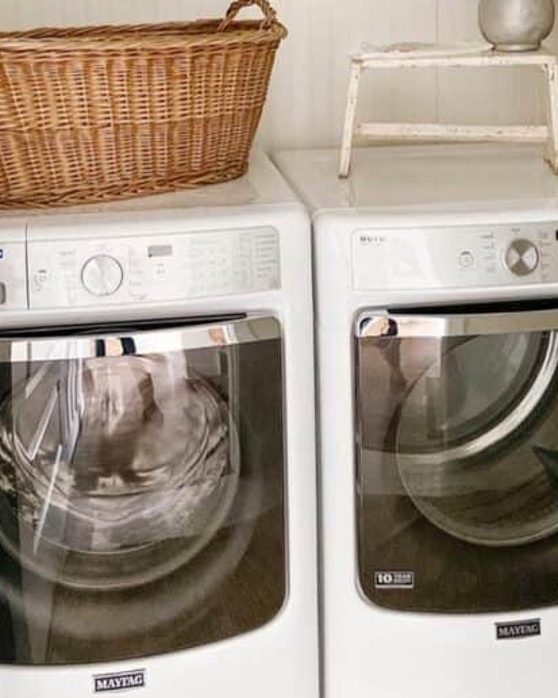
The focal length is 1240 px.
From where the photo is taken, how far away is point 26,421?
184 cm

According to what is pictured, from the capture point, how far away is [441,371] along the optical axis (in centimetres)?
193

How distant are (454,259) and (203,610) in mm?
670

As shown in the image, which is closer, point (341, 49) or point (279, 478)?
point (279, 478)

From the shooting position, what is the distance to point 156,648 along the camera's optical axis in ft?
6.49

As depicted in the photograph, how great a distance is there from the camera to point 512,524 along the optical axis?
2046mm

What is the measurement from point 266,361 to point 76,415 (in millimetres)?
292

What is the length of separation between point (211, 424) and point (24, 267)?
1.19 feet

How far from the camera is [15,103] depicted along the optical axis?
1.81 meters

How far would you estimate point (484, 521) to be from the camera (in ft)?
6.68

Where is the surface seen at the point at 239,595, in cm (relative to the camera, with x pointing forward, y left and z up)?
(198, 6, -38)

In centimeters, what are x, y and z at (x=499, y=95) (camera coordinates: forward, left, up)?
(264, -48, 55)

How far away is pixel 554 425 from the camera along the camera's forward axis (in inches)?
78.9

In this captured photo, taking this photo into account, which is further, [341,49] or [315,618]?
[341,49]

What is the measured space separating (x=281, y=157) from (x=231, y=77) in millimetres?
540

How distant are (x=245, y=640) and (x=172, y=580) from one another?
0.16 m

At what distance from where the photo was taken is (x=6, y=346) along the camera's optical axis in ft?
5.88

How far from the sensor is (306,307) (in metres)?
1.90

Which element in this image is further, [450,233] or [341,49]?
[341,49]

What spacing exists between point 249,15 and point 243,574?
1.19 m

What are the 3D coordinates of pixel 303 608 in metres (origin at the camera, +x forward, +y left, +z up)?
(2.03, -0.04, -0.41)
